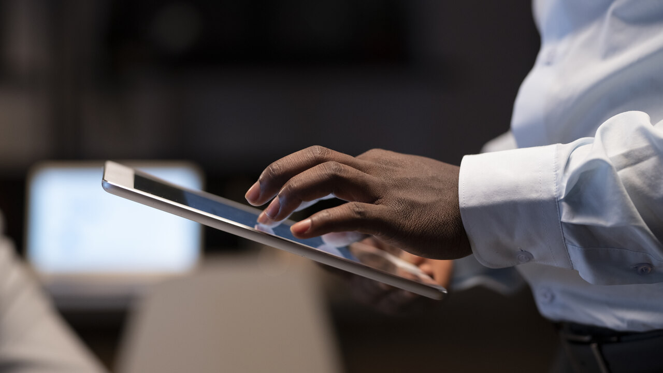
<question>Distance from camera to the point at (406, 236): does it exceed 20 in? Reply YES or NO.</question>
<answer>NO</answer>
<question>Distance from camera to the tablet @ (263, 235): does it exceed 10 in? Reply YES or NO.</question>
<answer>YES</answer>
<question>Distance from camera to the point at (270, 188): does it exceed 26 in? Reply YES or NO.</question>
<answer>NO</answer>
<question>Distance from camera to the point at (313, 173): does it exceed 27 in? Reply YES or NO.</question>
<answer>NO</answer>
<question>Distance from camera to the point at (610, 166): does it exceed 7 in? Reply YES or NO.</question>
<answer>YES</answer>
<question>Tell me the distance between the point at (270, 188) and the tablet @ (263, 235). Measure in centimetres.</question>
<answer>~3.1 cm</answer>
